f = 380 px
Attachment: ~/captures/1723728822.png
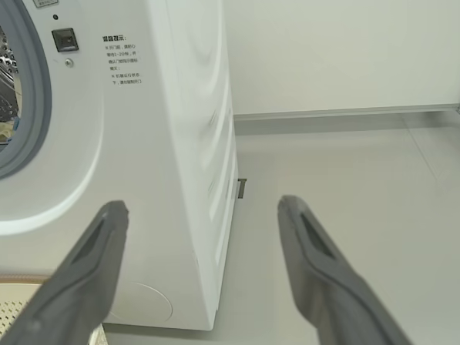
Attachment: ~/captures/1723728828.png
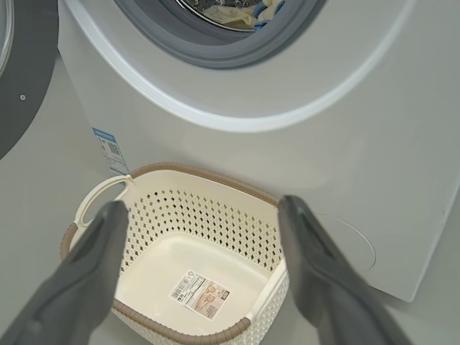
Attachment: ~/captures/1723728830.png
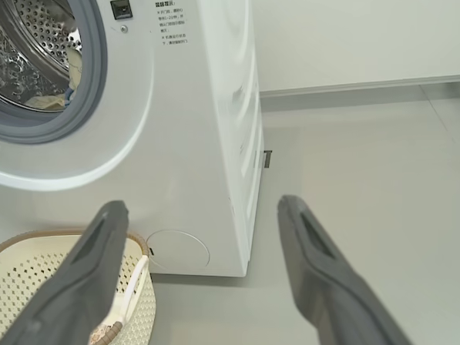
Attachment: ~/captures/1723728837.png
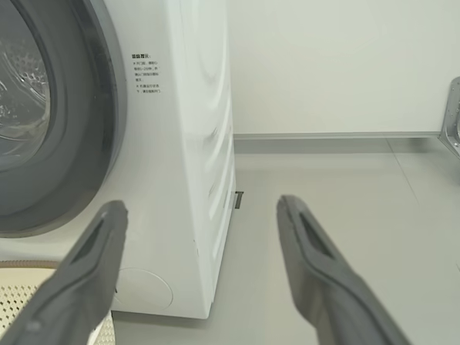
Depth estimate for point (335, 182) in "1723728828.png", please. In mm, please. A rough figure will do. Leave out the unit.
434
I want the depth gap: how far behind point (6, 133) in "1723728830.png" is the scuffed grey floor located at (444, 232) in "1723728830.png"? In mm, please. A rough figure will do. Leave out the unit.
157
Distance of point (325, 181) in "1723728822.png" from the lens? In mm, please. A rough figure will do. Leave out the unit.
899
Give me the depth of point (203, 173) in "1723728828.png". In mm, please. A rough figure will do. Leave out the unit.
559
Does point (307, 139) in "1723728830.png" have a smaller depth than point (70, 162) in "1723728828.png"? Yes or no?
no
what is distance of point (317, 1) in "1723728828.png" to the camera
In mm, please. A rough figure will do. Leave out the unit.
334
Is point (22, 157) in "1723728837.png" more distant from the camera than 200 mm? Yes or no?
yes
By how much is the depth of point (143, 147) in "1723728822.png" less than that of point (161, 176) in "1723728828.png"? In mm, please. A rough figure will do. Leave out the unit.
198
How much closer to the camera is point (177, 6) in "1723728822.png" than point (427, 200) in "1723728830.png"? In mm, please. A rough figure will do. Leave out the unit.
400
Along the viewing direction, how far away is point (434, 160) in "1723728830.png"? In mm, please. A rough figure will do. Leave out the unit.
871
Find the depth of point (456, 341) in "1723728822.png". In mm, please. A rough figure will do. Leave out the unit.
563
